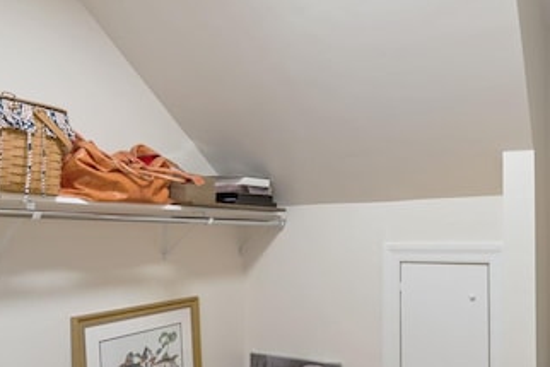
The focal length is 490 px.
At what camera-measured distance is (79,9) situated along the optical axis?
7.54ft

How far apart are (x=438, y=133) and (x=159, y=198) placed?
1.22 m

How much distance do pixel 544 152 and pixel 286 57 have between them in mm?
1421

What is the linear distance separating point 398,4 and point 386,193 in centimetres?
99

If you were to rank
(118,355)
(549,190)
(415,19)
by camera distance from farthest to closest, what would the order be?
(549,190), (118,355), (415,19)

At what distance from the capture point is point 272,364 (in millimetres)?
2772

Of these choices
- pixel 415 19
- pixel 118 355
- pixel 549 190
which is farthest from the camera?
pixel 549 190

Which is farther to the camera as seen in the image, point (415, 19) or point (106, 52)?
point (106, 52)

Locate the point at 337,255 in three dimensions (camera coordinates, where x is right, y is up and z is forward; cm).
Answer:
(35, -41, 268)

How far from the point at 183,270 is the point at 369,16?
152cm

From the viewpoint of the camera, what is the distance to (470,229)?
2303 mm

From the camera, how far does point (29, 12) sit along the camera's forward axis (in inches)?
82.9

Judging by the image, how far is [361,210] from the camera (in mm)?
2631

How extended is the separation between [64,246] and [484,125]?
1797 millimetres

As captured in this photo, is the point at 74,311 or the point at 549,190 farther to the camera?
the point at 549,190

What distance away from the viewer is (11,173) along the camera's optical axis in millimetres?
1590

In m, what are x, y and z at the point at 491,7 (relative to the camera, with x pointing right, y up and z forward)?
(0.73, 0.58, 1.69)

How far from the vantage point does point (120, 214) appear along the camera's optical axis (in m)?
2.03

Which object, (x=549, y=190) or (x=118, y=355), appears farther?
(x=549, y=190)

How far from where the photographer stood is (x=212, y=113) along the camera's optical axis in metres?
2.53

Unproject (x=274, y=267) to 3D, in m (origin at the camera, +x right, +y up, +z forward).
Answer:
(0.00, -0.51, 2.87)

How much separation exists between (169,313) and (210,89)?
1102mm

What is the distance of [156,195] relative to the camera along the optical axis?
206 cm
